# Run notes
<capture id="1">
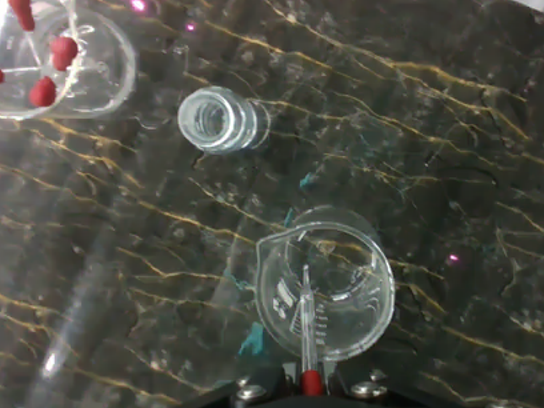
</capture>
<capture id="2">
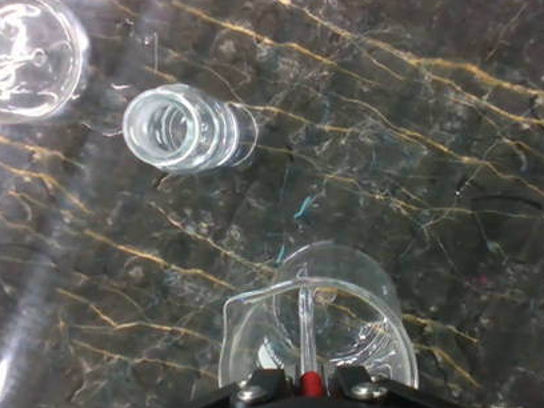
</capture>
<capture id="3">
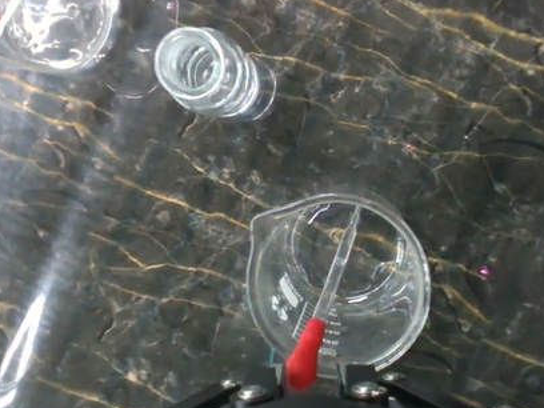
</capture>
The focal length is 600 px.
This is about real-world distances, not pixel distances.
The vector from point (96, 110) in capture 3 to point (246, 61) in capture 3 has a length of 114 mm.
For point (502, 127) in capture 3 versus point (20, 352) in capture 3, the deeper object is point (20, 352) in capture 3.
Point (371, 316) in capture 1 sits 457 mm from the camera.
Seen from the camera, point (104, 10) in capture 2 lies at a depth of 363 mm.
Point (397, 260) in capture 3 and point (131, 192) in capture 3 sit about 177 mm from each other.
